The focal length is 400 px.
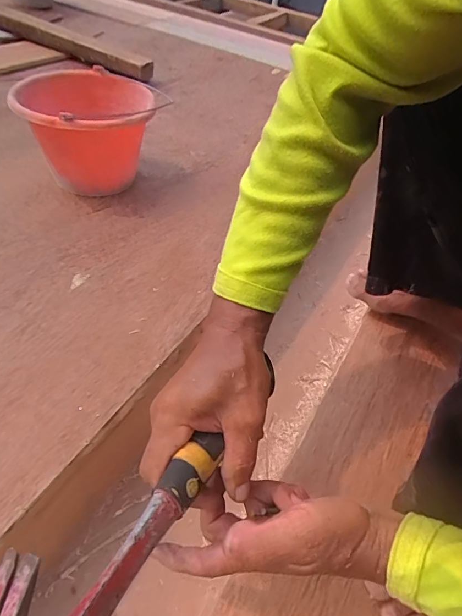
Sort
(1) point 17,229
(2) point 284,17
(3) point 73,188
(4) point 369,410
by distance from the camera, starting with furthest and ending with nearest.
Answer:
(2) point 284,17, (3) point 73,188, (1) point 17,229, (4) point 369,410

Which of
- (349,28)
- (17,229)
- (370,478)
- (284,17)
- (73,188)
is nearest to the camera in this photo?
(349,28)

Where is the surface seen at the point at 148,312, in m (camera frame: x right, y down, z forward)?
(-0.122, 0.007, 0.596)

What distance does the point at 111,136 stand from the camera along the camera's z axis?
69.3 centimetres

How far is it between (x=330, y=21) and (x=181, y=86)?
1167 mm

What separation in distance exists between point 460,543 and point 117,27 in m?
1.799

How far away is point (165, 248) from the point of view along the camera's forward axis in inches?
27.87

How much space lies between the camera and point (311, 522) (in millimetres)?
245

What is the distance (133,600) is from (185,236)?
1.814 feet

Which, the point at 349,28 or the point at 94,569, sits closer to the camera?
the point at 349,28

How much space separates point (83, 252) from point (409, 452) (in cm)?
56.1

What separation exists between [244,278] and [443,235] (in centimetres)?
26.0

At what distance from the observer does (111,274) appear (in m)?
0.645

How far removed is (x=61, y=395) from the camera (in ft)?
1.605

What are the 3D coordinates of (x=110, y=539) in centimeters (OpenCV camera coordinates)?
(-16.7, 32.1, 55.4)

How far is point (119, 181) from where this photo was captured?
82.3cm

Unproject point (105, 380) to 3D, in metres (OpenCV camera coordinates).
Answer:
(-0.159, 0.093, 0.511)

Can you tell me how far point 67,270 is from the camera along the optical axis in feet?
2.097

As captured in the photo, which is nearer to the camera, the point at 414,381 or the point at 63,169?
the point at 414,381

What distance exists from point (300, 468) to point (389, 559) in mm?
214

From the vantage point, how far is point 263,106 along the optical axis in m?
1.298

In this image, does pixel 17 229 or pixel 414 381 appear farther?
pixel 17 229

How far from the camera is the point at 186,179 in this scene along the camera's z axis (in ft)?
2.903
